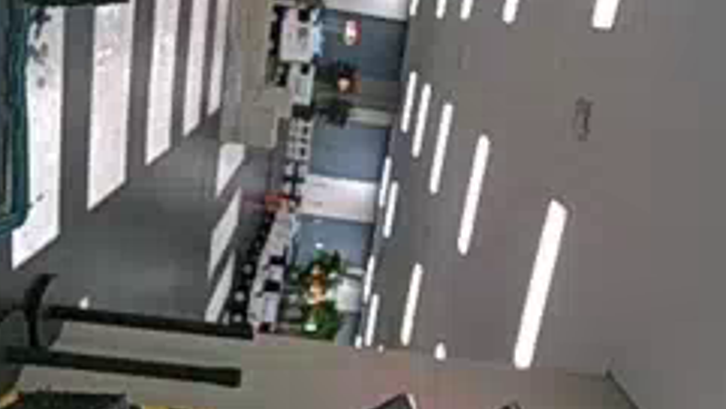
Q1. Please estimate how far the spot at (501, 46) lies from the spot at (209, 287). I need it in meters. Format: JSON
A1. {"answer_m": 4.10}

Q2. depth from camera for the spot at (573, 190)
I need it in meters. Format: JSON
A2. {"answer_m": 4.17}

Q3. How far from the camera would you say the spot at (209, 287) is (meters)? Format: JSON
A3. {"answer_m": 7.37}

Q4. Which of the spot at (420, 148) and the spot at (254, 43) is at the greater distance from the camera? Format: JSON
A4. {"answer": "spot at (420, 148)"}

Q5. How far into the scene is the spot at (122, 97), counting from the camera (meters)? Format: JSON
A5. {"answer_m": 3.40}

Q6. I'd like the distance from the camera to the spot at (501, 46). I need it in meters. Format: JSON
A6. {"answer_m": 6.60}

